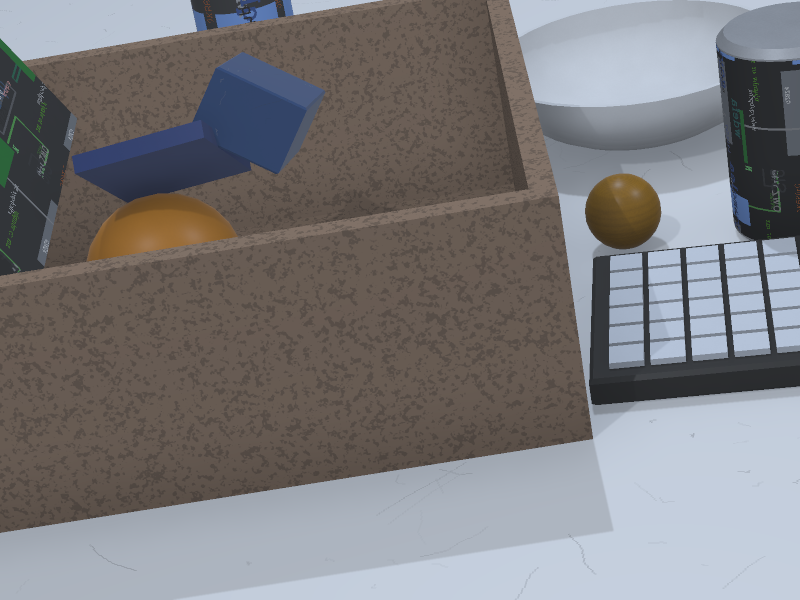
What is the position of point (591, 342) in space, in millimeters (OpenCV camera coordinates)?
(90, 20, 956)

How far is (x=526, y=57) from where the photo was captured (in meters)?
1.249

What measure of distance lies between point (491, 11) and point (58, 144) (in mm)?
238

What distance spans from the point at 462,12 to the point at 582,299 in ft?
0.625

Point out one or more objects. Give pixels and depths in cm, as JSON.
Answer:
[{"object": "ball", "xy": [623, 211], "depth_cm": 104.2}, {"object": "bowl", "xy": [628, 71], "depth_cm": 126.3}]

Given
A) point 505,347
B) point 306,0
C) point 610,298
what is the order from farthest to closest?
point 306,0 > point 610,298 > point 505,347

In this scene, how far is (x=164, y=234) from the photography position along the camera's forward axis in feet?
3.257

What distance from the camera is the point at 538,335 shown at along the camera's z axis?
878 millimetres

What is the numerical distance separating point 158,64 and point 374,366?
312 millimetres

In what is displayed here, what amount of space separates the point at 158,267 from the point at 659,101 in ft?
1.213

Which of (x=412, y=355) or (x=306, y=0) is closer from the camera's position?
(x=412, y=355)

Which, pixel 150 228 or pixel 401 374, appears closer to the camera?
pixel 401 374

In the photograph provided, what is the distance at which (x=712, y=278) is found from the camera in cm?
98.5

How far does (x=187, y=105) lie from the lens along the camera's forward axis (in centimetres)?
113.2

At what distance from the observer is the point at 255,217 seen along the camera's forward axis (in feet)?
3.819

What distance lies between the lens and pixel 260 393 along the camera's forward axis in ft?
2.909

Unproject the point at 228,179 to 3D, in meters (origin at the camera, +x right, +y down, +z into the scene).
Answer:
(-0.098, -0.069, 1.153)

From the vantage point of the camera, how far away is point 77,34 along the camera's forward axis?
5.104ft
